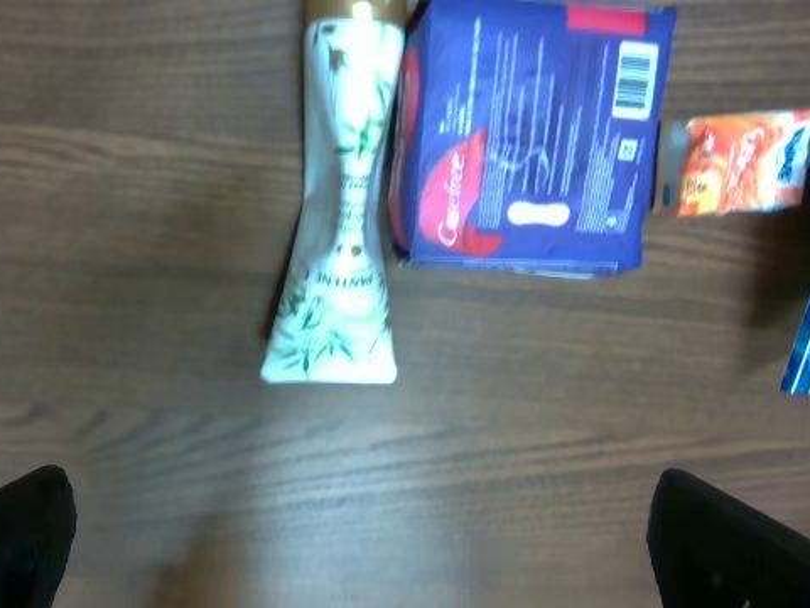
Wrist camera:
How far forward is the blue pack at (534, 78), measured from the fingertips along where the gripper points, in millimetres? Around 192 millimetres forward.
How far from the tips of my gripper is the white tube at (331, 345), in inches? 8.1 inches away.
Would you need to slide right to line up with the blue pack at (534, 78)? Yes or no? yes
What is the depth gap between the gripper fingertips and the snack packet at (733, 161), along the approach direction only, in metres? The snack packet at (733, 161) is 0.218 metres ahead.
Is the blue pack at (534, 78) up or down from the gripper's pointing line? For pointing at the blue pack at (534, 78), the required vertical shift in the end effector's frame is up.
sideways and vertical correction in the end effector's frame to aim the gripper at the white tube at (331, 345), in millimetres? Aligning the claw with the white tube at (331, 345) in the tool frame takes 12 millimetres to the left and 79 millimetres down.
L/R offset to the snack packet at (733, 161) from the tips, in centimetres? Roughly 19.9 centimetres to the right for the snack packet at (733, 161).
